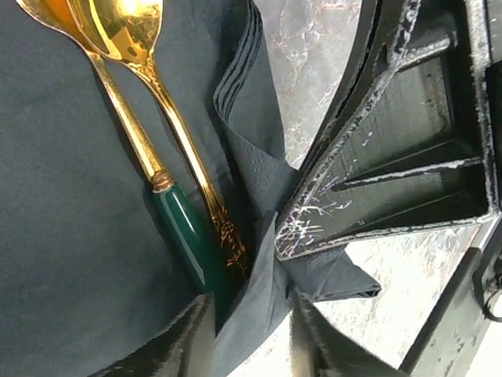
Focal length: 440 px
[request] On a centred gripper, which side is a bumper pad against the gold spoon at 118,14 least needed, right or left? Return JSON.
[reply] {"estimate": "right"}
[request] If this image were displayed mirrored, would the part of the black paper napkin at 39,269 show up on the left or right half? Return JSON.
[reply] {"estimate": "right"}
